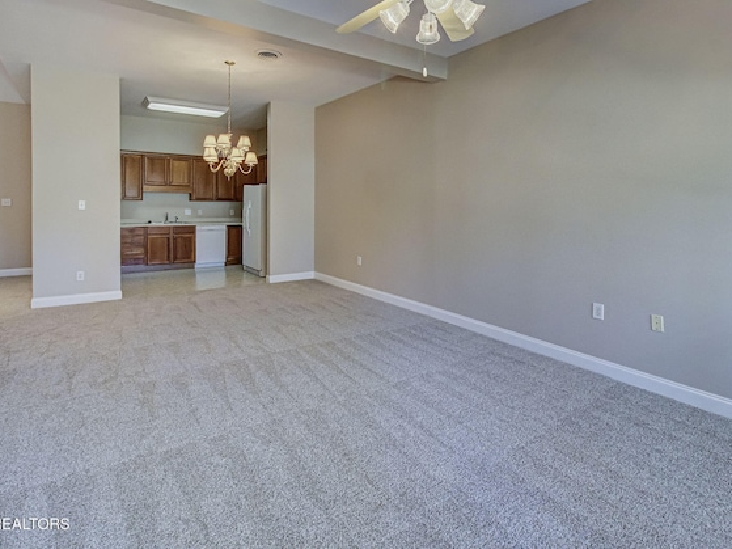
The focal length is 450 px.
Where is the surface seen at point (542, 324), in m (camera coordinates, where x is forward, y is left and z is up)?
(3.79, -1.49, -0.42)

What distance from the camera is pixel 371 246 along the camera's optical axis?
591cm

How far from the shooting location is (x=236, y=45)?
423 cm

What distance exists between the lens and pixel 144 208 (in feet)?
26.8

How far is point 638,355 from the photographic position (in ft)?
10.4

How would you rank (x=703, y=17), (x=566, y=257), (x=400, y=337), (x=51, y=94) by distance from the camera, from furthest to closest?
(x=51, y=94) → (x=400, y=337) → (x=566, y=257) → (x=703, y=17)

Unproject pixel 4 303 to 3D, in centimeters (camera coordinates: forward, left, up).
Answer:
(533, 418, -33)

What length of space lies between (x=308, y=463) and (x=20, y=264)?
24.6ft

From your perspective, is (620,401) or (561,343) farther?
(561,343)

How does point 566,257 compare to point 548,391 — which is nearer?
point 548,391

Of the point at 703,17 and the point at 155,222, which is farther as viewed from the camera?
the point at 155,222

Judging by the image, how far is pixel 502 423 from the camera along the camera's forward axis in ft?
8.45

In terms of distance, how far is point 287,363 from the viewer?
3.49 metres

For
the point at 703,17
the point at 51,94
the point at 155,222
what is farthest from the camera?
the point at 155,222

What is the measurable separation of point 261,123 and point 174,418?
661cm

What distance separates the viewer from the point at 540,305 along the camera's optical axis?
380cm

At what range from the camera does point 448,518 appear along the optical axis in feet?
5.92

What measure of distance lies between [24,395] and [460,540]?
276cm

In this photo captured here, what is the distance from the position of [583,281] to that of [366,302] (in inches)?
109

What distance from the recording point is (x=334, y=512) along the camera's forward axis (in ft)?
5.99

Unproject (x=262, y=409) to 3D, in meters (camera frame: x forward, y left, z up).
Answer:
(2.73, 0.62, -0.81)

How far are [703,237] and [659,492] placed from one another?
165cm

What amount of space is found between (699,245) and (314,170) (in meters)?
5.32
